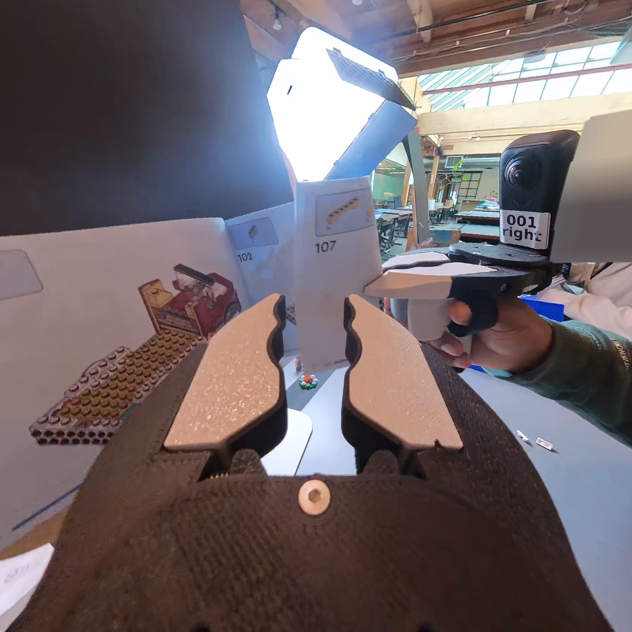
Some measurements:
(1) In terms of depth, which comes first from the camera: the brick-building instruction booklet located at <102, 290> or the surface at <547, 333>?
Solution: the brick-building instruction booklet located at <102, 290>
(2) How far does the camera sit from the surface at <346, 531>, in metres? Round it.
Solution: 0.05 metres
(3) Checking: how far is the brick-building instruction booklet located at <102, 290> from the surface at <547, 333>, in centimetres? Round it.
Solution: 32 centimetres
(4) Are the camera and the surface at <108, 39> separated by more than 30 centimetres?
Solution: no
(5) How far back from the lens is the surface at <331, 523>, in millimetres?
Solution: 46 millimetres
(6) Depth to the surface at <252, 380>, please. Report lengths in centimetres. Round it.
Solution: 8 centimetres
